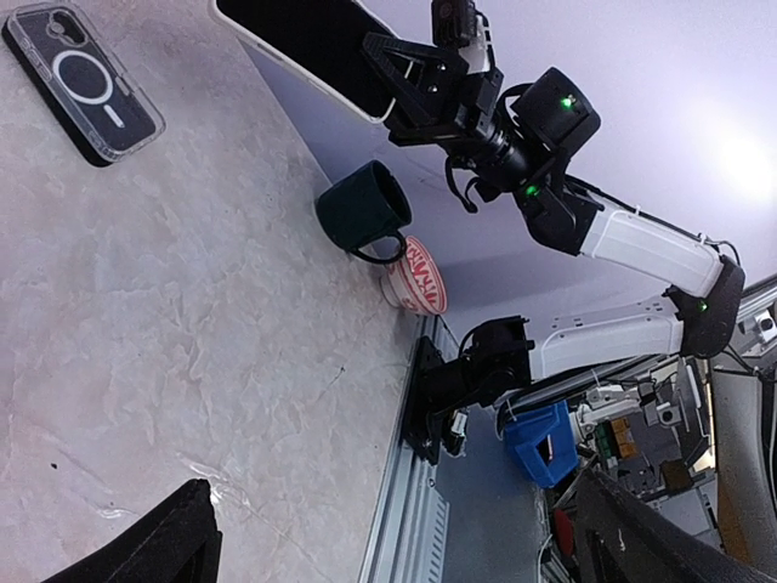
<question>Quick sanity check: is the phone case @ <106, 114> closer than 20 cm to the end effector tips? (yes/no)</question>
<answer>no</answer>
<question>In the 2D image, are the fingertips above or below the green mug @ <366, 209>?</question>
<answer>below</answer>
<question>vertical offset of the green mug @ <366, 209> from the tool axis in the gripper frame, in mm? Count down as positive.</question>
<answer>40</answer>
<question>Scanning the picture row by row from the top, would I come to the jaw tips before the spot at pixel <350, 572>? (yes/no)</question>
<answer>yes</answer>
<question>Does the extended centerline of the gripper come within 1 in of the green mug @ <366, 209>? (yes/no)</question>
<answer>no</answer>
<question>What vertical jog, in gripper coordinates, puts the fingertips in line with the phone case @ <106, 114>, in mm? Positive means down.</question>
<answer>-95</answer>
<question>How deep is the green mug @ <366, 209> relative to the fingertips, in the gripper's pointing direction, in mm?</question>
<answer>410</answer>
